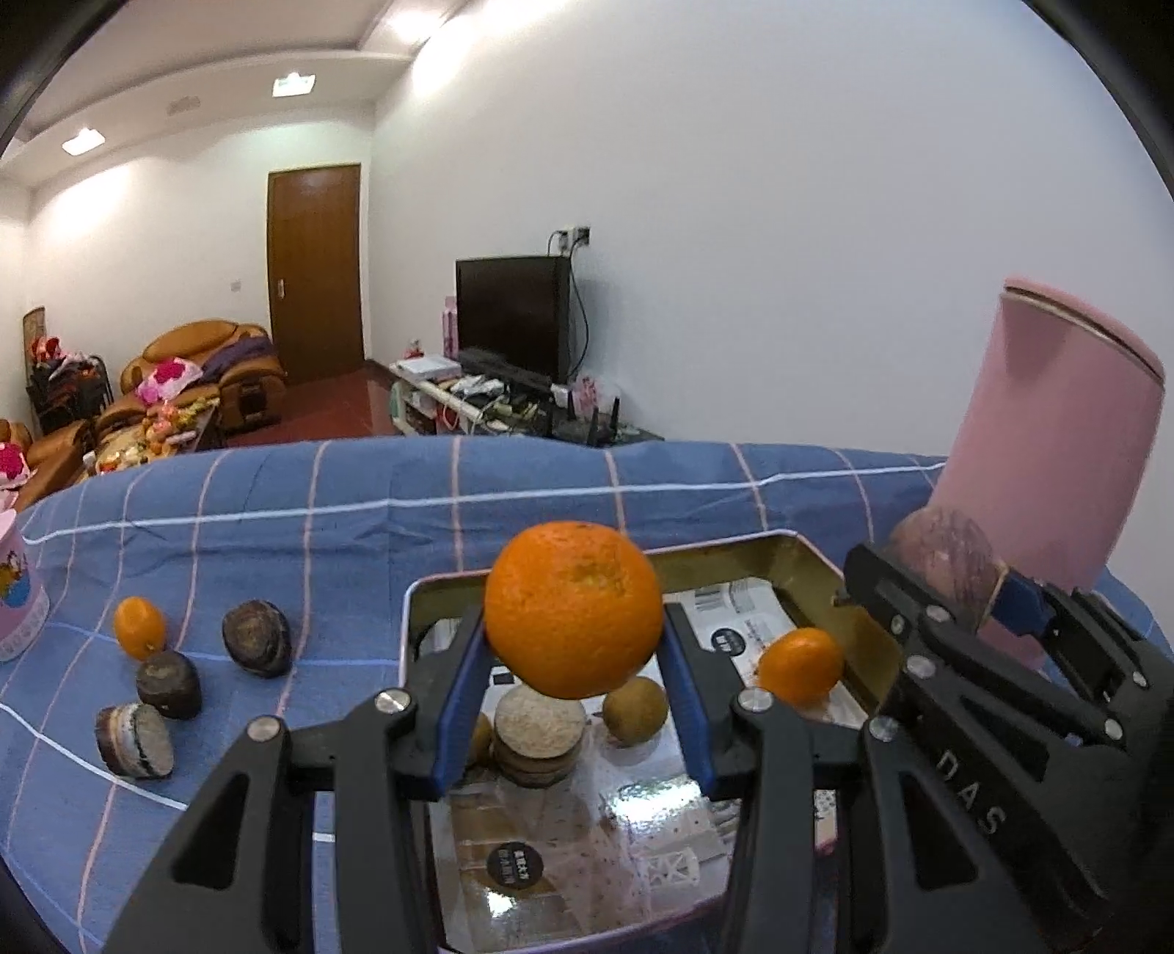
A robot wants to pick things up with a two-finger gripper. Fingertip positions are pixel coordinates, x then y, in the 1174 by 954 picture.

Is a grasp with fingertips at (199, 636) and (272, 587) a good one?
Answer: No

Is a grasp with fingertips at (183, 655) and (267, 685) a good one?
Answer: No

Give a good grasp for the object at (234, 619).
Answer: [[208, 652], [325, 638]]

